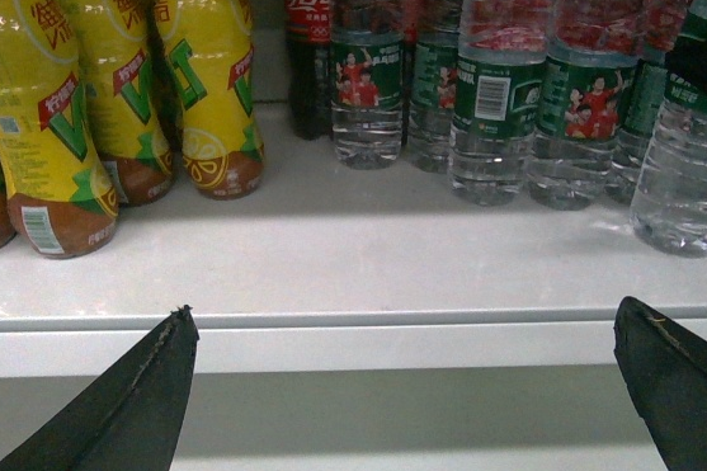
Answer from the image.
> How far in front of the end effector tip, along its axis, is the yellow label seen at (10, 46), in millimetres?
212 millimetres along the approach axis.
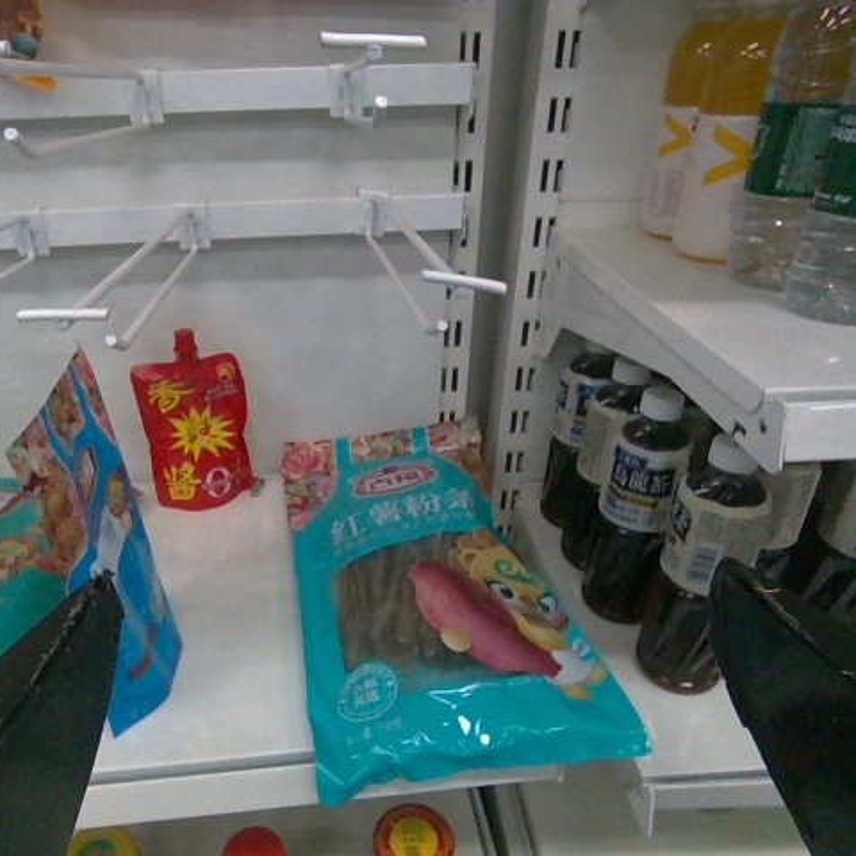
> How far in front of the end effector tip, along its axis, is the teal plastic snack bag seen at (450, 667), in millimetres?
248 millimetres along the approach axis.
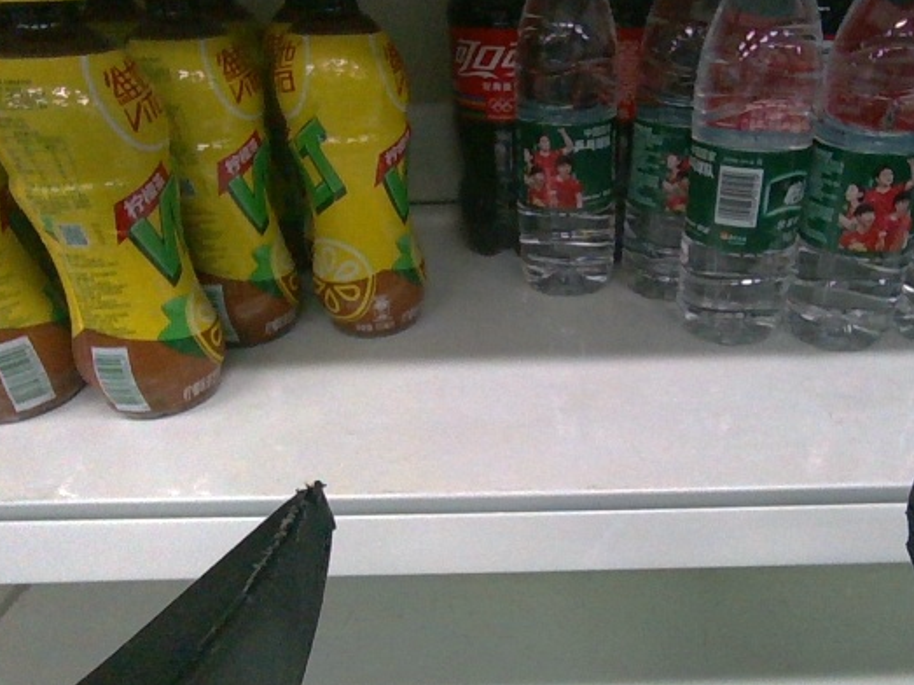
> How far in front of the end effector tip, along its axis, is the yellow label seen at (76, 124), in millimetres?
213 millimetres along the approach axis.
